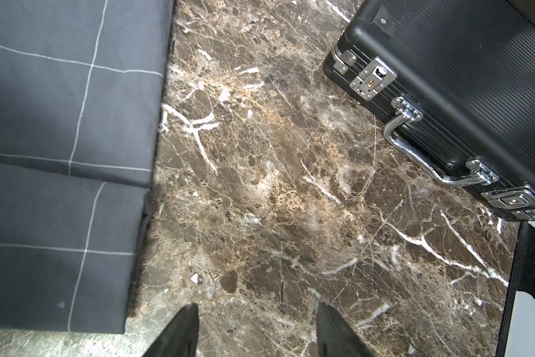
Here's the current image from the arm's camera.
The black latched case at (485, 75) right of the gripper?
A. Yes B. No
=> A
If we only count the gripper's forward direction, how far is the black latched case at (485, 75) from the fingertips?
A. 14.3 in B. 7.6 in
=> B
